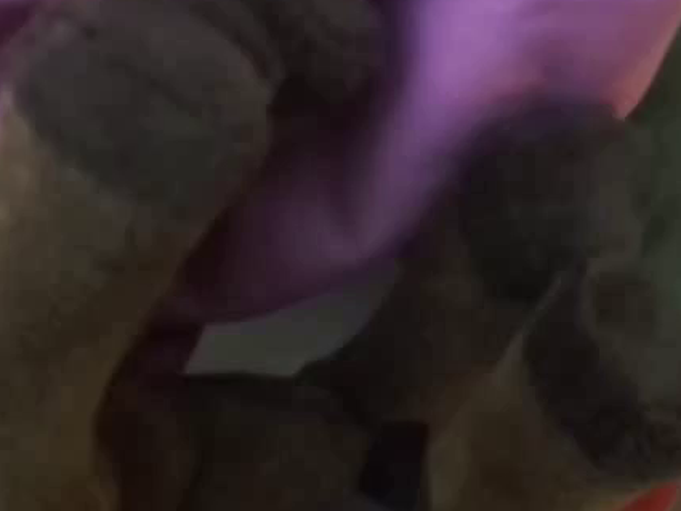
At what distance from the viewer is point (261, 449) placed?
19.8cm

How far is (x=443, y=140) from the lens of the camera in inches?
7.50

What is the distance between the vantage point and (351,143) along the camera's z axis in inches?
7.72

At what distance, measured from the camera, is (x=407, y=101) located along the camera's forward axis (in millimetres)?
189

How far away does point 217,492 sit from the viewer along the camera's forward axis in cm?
19.7

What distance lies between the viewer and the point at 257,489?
0.197 m
